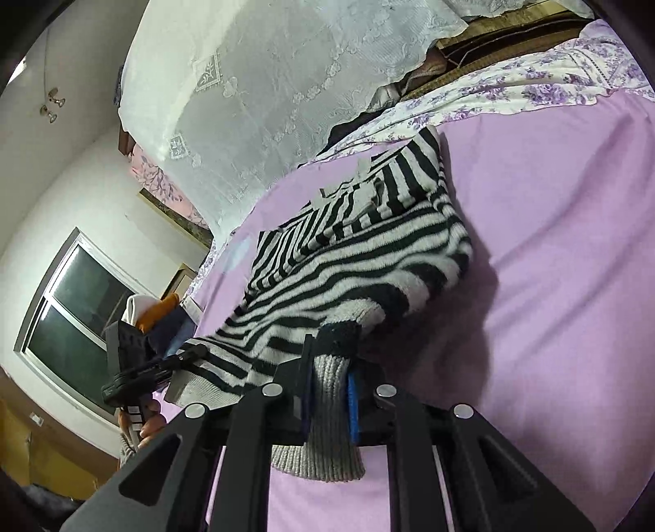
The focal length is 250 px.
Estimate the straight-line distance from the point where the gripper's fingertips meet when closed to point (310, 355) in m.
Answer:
0.03

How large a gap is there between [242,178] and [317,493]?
1.14 m

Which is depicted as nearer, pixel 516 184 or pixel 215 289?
pixel 516 184

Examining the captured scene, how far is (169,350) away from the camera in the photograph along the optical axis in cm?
53.1

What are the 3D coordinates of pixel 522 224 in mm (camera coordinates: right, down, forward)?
(144, -40, 144)

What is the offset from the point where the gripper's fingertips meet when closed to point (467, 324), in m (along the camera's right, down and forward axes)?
(0.085, -0.008, 0.009)

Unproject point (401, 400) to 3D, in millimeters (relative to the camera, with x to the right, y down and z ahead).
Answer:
(23, 40, 73)

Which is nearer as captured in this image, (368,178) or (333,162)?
(368,178)

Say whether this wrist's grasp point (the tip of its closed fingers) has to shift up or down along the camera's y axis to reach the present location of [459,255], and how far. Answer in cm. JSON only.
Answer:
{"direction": "up", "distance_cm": 5.2}

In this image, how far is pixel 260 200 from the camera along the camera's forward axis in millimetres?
982

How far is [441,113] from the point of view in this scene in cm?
33.2

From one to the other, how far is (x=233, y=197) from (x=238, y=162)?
211mm

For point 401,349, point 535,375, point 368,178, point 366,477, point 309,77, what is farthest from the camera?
point 309,77

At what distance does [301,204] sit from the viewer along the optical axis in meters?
0.57

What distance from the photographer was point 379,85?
0.54 meters

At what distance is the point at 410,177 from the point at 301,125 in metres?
0.67

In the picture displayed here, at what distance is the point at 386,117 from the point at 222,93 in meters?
0.65

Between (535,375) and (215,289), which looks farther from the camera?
(215,289)

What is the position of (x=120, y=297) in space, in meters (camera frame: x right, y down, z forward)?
(-1.764, 0.163, 1.579)

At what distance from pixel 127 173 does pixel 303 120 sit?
1.75m

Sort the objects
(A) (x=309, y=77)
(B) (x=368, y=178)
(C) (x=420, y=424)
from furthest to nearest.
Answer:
(A) (x=309, y=77)
(B) (x=368, y=178)
(C) (x=420, y=424)

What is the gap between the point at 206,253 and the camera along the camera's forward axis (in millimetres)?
1938

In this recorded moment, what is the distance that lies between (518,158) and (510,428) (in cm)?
23.6

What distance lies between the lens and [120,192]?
1406 millimetres

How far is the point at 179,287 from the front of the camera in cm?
170.8

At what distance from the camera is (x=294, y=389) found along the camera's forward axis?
0.272 feet

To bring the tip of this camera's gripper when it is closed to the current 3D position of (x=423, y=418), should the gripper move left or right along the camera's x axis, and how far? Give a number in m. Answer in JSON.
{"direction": "right", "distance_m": 0.027}
